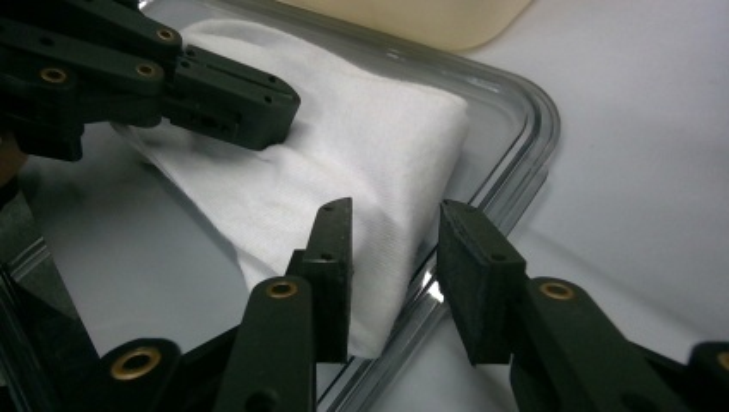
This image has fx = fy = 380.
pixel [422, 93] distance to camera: 11.1 centimetres.
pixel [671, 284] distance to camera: 10.2 centimetres.
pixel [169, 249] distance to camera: 14.7 centimetres.
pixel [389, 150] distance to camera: 10.2 centimetres.
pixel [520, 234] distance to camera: 11.9 centimetres.
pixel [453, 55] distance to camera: 16.6 centimetres.
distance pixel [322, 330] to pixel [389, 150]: 5.2 centimetres.
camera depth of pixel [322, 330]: 7.1 centimetres.
